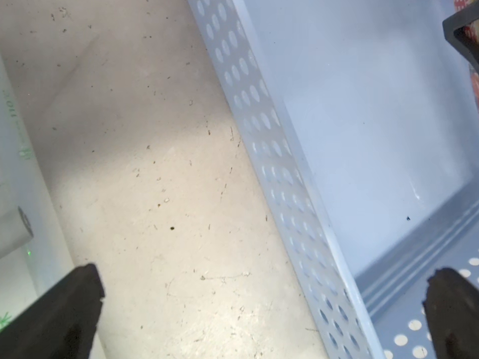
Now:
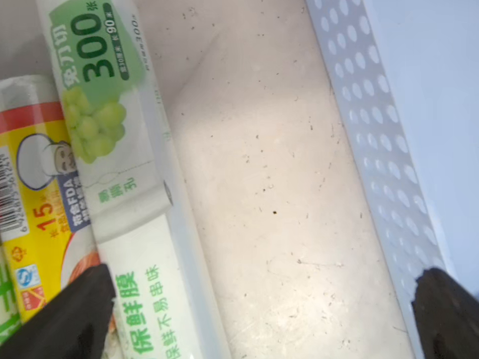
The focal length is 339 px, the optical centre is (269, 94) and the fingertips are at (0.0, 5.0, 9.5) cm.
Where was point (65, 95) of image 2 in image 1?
out of view
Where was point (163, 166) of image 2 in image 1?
[20, 190]
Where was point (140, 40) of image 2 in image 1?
out of view
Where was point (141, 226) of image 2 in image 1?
out of view
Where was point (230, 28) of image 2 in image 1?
[111, 31]
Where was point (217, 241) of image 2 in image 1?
[104, 271]
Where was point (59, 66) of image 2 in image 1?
out of view
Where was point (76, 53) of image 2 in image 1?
out of view
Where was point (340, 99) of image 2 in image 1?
[233, 107]
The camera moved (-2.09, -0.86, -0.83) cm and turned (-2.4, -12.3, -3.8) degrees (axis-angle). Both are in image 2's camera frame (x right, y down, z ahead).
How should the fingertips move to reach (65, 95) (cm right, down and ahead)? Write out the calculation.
In image 1: out of view, so can't triangulate
Depth ≈ 16.6 cm
Right of the camera = (x − centre x) × depth ÷ focal length = (65 − 269) × 16.6 ÷ 339 = -10.0 cm
Down from the camera = (y − centre y) × depth ÷ focal length = (95 − 94) × 16.6 ÷ 339 = 0.0 cm
From the fingertips = (right, down, depth) − fingertips = (-10.0, 0.0, 16.6) − (0.0, 5.0, 9.5) = (-10.0, -5.0, 7.1) cm
Between the fingers? no
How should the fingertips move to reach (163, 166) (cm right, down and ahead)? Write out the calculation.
In image 1: (20, 190)
Lens distortion: small
Without the rotation = (20, 190) rotated by (2.4, 12.3, 3.8) degrees = (115, 152)
Shift in x = 115 − 163 = -48 px
Pixels from centre = 115 − 269 = -154 px
Depth = (focal length × move right − pixels from centre × move ahead) ÷ shift = (339 × (-2.09) − (-154) × (-0.83)) ÷ (-48) = (-708.51 − 127.82) ÷ (-48) = -836.33 ÷ (-48) = 17.4 cm
Right of the camera ≈ -5.4 cm
Down from the camera ≈ 3.4 cm
From the fingertips = (right, down, depth) − fingertips = (-5.4, 3.4, 17.4) − (0.0, 5.0, 9.5) = (-5.4, -1.6, 7.9) cm
Between the fingers? no
